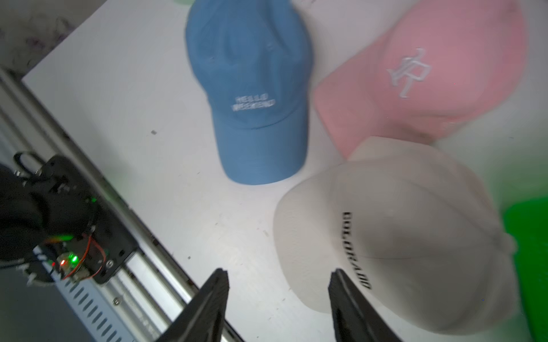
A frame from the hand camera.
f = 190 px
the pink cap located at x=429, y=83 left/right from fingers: Right by 17.7cm
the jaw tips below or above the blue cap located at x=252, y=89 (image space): Below
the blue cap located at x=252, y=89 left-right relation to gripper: Left
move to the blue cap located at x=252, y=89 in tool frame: Left by 3.0cm, up by 6.7cm and forward by 17.8cm
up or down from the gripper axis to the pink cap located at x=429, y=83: Up
